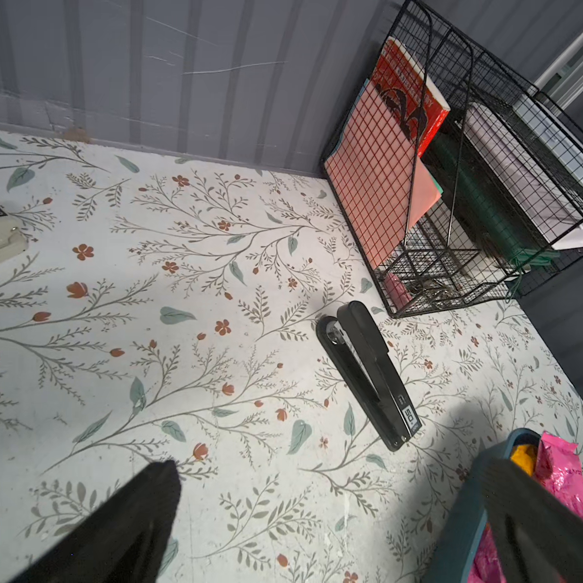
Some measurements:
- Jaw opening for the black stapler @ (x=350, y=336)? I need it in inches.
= 2.2
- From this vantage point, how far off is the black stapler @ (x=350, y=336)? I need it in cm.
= 35.3
